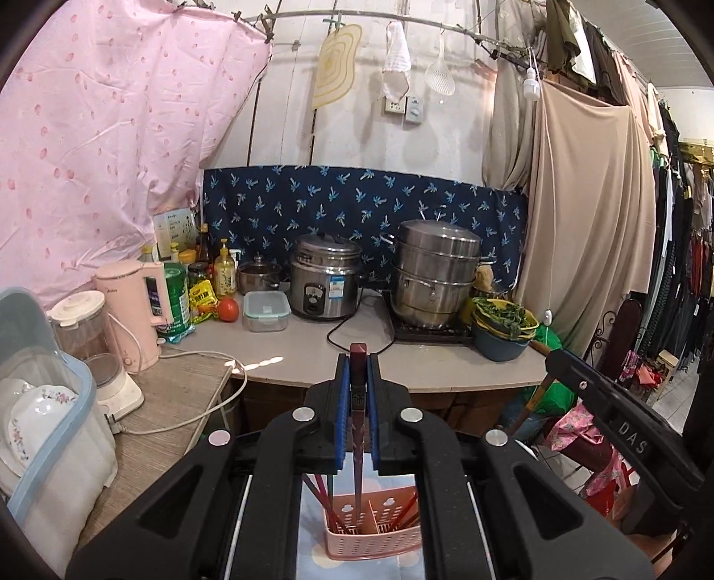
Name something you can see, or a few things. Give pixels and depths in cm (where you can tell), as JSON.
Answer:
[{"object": "counter", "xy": [312, 348], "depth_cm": 76.2}, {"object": "dark red chopstick", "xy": [358, 428]}, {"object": "pink basket", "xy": [372, 541]}]

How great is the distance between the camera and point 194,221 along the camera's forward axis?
100.9 cm

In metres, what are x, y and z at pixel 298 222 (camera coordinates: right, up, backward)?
(-0.243, 0.271, -1.079)

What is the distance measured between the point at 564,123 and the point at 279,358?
1.47 meters

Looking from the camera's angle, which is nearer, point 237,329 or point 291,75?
point 237,329

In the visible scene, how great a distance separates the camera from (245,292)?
3.278 feet

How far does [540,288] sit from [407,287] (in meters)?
0.68

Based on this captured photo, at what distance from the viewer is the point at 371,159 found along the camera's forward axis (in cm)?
109.7

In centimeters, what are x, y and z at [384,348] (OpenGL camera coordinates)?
(7.8, -17.6, -79.9)

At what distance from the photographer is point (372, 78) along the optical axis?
0.96 m

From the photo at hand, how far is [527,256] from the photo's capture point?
1.03 m

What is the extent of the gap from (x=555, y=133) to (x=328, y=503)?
1.40 meters

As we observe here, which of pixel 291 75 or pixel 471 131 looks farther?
pixel 471 131

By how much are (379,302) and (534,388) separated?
74.8 cm

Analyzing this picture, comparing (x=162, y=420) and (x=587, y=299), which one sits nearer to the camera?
(x=162, y=420)

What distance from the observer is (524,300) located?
42.78 inches

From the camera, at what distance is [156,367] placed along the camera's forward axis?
51.4 centimetres

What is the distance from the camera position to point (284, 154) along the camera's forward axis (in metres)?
1.06
